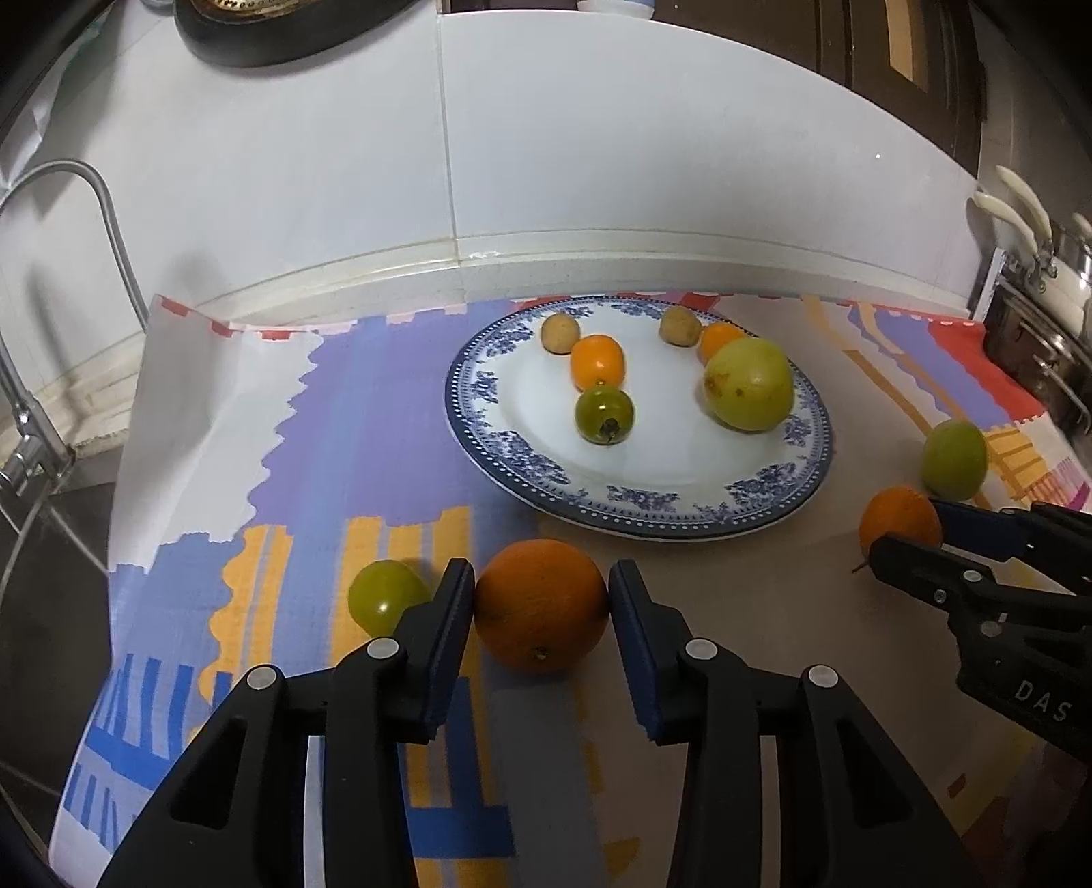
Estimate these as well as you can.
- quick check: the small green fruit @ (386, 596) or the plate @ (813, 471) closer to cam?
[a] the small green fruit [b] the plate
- a
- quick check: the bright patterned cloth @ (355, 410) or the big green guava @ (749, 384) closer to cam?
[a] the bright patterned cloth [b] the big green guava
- b
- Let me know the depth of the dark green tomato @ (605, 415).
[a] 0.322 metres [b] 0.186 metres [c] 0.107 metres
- b
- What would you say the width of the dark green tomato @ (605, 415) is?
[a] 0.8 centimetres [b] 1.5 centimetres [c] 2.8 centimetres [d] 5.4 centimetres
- c
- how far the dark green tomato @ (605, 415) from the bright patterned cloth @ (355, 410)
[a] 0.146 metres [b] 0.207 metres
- a
